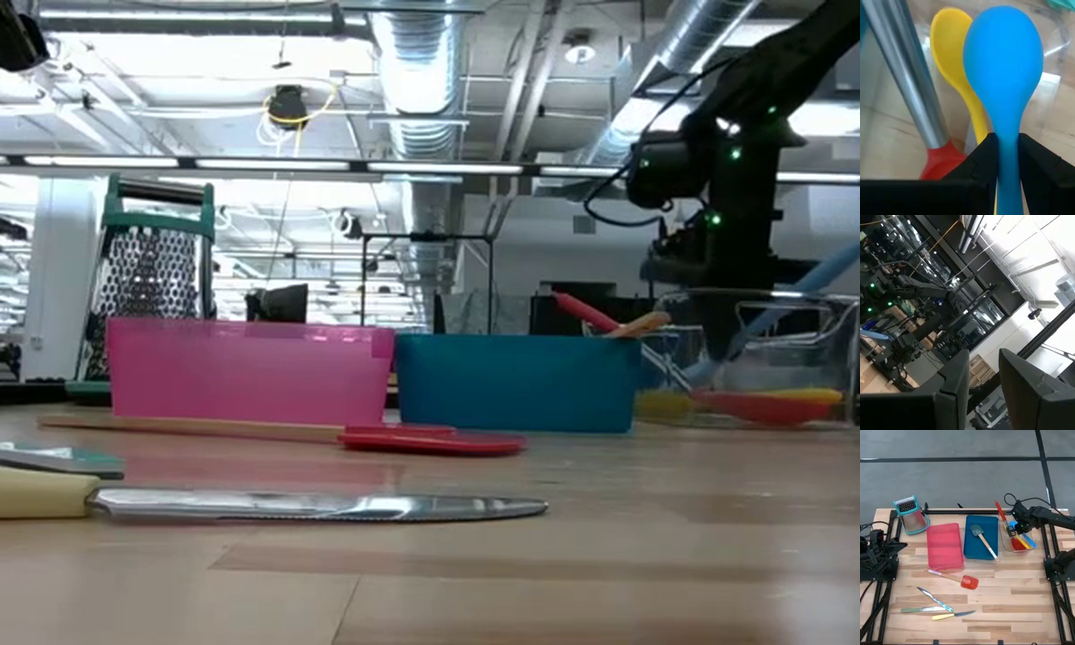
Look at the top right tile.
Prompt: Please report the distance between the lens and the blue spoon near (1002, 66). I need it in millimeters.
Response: Estimated at 95 mm.

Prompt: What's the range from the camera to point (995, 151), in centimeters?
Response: 8.1 cm.

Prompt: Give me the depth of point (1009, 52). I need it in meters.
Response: Its depth is about 0.095 m.

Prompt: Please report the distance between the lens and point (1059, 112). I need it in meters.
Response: Point (1059, 112) sits about 0.167 m away.

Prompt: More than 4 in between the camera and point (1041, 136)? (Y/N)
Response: Y.

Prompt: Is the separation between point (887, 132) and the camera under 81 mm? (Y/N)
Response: N.

